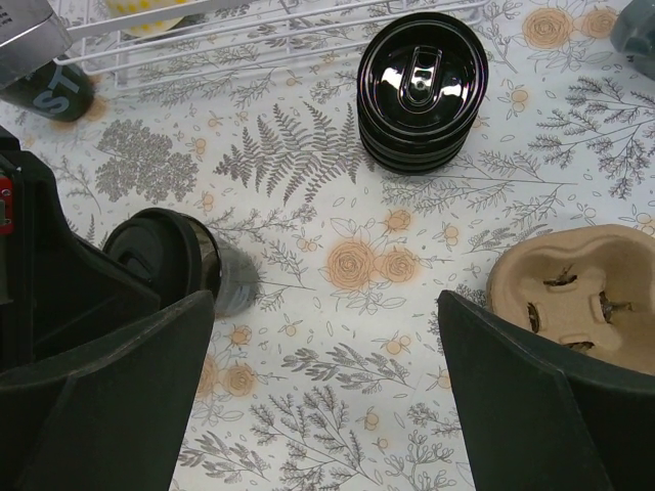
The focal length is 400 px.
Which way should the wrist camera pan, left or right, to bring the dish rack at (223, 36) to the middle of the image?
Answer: left
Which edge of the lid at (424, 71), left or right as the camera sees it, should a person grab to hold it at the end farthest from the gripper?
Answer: right
